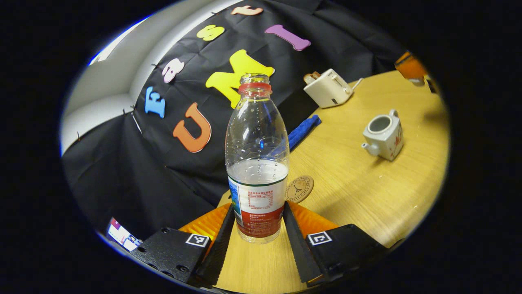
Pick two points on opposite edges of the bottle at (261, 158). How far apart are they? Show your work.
Physical size ≈ 5.3 cm
Opposite edges: (225, 158), (288, 158)
Size in the image = 288 − 225 = 63 px
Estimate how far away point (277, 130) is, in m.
0.101
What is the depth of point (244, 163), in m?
0.097
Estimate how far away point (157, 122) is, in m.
0.685
